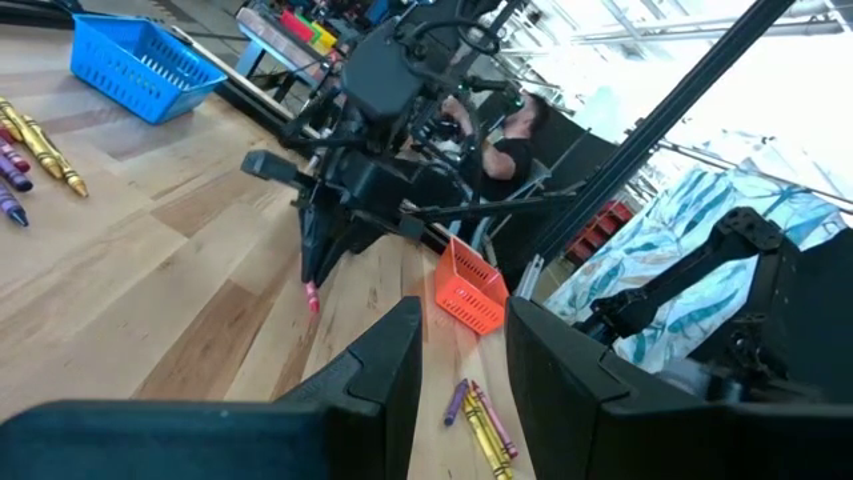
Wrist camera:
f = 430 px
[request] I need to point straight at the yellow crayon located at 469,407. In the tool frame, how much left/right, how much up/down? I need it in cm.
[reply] 3.1 cm right, 26.5 cm down
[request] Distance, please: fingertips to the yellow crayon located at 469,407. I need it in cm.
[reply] around 38.3 cm
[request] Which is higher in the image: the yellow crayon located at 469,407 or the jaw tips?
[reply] the jaw tips
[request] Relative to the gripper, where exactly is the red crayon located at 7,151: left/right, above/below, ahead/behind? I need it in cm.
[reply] 30.9 cm left, 1.3 cm up, 20.8 cm forward
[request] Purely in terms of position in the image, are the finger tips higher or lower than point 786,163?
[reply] lower
